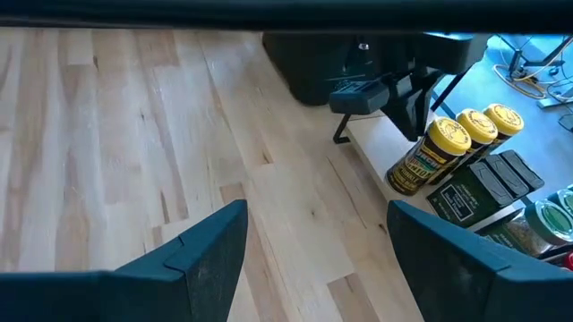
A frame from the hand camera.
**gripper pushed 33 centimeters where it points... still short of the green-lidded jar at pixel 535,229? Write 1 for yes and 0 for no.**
0

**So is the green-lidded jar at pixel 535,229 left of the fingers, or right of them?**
right

